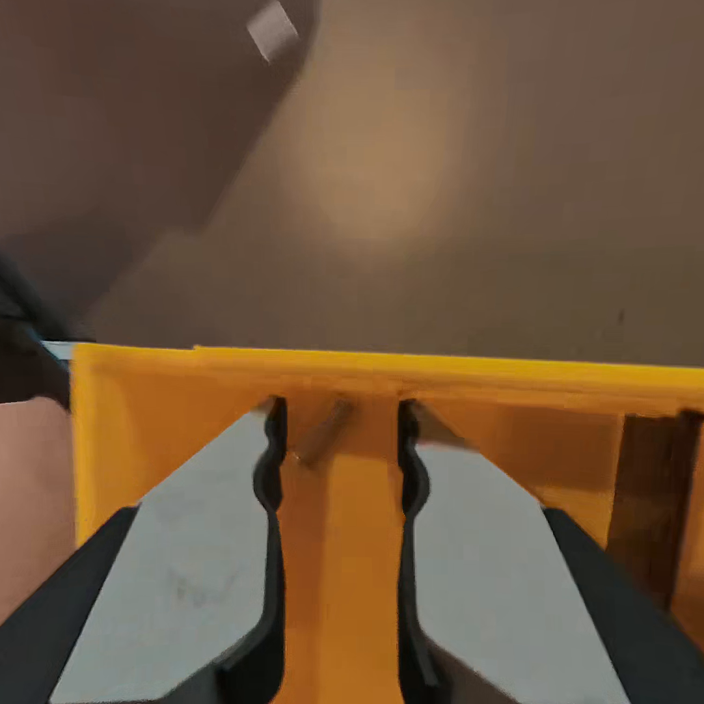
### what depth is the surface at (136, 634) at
65 mm

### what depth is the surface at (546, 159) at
200 mm

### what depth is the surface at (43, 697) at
56 mm

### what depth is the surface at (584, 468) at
187 mm

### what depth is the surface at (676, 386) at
92 mm

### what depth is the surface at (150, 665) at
61 mm

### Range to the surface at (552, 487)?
190 mm

